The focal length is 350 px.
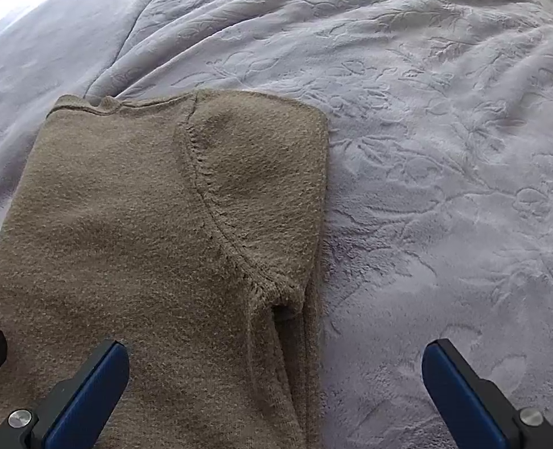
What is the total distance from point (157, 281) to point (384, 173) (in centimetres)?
17.4

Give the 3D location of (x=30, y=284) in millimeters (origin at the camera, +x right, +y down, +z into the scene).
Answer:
(-145, 33, 167)

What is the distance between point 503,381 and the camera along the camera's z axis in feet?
0.48

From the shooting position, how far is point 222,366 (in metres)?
0.15

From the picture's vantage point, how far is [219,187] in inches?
7.78

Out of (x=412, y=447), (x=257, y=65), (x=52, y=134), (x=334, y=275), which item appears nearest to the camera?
(x=412, y=447)

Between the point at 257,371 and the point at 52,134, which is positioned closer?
the point at 257,371

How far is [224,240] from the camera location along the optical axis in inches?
6.98

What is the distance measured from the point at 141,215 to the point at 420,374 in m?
0.18

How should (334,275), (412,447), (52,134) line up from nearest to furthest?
(412,447) → (334,275) → (52,134)

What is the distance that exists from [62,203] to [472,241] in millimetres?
271

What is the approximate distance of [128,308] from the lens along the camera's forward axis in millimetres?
166

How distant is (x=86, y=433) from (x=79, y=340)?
0.330ft

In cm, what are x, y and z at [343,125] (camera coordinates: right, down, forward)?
(5.6, -8.2, 28.0)

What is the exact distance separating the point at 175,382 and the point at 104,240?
91 mm

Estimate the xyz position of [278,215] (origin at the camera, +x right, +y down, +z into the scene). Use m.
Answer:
(0.001, -0.005, 0.181)

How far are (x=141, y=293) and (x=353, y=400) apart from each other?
4.79 inches

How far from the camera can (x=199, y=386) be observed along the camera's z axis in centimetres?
14.7

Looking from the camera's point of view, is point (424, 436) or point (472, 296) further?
point (472, 296)

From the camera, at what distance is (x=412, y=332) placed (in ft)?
0.57

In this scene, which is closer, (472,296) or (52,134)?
(472,296)

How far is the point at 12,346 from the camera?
151 millimetres

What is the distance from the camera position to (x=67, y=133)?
246mm
